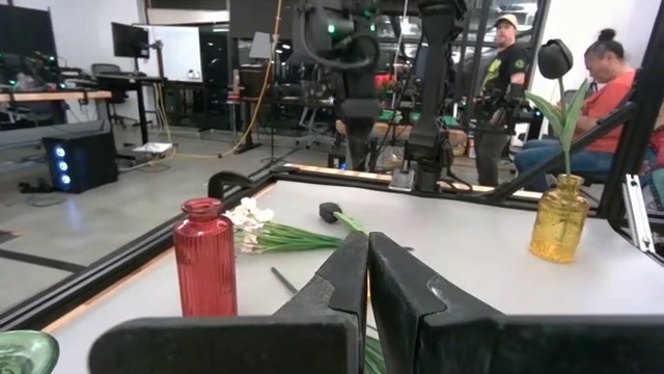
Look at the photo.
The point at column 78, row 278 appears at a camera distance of 38 centimeters.
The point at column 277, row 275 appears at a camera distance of 44 centimeters.
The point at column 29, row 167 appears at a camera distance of 308 centimeters.
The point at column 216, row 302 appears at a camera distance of 31 centimeters.
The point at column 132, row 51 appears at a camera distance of 352 centimeters.
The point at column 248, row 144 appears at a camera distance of 488 centimeters.
